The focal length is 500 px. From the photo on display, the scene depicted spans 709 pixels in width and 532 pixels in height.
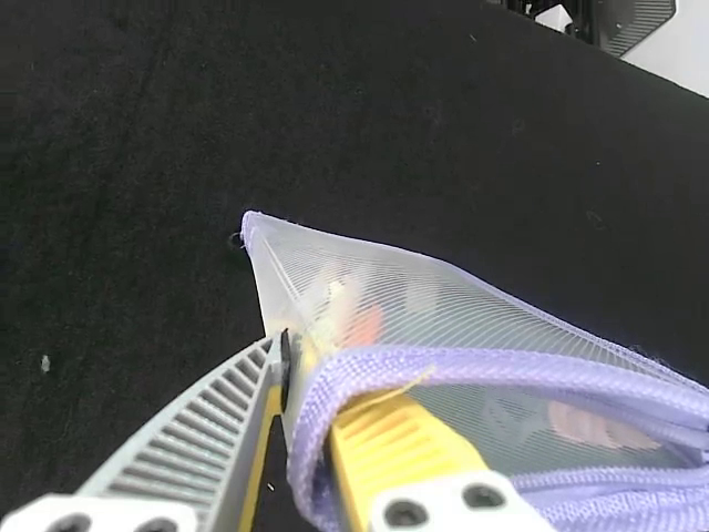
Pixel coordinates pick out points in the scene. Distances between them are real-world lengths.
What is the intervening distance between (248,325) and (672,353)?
0.29m

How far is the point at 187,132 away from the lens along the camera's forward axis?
295 millimetres

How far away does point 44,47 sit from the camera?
28.7cm

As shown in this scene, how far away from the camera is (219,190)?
291 mm

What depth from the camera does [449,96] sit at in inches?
13.84

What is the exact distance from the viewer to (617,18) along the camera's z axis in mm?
1140

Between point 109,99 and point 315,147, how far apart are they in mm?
121

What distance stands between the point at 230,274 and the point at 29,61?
0.539 feet

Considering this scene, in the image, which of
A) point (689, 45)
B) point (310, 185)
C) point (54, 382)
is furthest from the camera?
point (689, 45)

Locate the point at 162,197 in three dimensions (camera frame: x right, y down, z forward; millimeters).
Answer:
(-100, -35, 281)

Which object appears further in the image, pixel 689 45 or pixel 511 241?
pixel 689 45

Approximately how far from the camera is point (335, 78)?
33.2 cm

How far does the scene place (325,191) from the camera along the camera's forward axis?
309 mm

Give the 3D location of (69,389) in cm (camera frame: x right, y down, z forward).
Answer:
(-13.2, 6.2, 24.5)

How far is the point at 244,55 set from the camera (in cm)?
31.8

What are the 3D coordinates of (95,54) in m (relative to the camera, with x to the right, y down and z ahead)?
(-0.142, -0.119, 0.293)

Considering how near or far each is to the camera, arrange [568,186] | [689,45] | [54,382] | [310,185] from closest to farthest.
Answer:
1. [54,382]
2. [310,185]
3. [568,186]
4. [689,45]

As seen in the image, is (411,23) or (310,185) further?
(411,23)

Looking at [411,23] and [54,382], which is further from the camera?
[411,23]

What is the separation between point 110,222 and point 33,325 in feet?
0.21

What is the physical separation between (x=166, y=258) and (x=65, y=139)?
0.282ft

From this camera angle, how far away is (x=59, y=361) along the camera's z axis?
0.811 feet

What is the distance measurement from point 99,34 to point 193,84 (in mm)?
60
